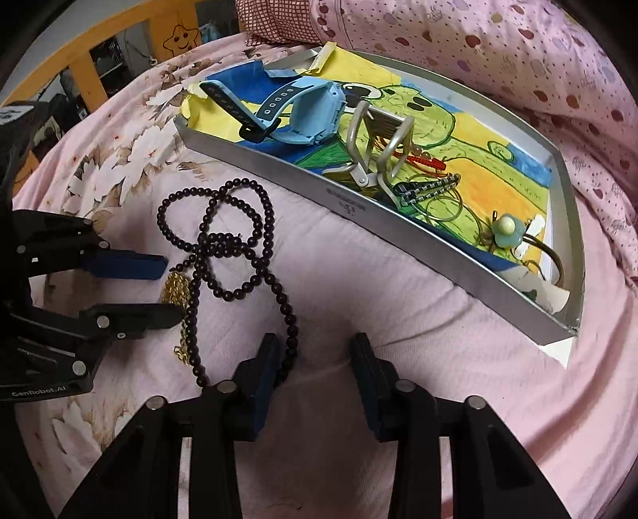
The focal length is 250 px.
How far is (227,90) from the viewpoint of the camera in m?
0.09

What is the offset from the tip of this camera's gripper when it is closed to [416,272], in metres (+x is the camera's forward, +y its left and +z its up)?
(0.000, -0.056, 0.040)

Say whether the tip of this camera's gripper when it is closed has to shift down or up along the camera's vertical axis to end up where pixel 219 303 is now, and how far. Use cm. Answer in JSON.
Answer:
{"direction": "up", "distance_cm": 2.3}

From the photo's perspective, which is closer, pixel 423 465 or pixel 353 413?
pixel 423 465

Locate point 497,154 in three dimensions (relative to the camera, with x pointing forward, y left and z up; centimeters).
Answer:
(17.6, -18.8, 12.7)

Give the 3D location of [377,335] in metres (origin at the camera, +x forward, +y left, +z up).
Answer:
(0.117, -0.031, -0.029)

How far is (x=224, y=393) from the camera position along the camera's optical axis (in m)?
0.07

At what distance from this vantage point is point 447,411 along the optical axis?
0.209ft

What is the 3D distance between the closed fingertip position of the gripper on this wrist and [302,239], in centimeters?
6.0

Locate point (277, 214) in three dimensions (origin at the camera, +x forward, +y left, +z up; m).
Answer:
(0.148, 0.023, 0.039)

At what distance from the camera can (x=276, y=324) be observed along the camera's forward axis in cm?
12.2

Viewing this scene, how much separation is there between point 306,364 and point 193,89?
24.8 centimetres

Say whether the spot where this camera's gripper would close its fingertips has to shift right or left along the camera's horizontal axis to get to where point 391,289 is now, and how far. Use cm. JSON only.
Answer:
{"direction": "right", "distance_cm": 4.0}

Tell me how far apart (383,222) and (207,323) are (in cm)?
10.8

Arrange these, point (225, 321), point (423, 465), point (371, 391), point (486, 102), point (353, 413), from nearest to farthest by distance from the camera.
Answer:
point (423, 465) < point (371, 391) < point (353, 413) < point (225, 321) < point (486, 102)

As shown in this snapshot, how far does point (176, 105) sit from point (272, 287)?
27.6 cm

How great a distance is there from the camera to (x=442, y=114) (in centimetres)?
20.0

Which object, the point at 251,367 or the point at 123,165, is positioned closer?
the point at 251,367

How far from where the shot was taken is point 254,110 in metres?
0.20

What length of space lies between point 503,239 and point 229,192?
186 millimetres

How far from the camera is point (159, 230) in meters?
0.14

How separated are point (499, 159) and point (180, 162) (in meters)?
0.30

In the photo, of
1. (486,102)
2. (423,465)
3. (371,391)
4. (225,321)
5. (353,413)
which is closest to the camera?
(423,465)

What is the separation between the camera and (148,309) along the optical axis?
0.345 ft

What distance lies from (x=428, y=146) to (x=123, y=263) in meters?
0.25

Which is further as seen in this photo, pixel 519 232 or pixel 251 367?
pixel 519 232

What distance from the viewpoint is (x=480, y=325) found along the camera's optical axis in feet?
0.38
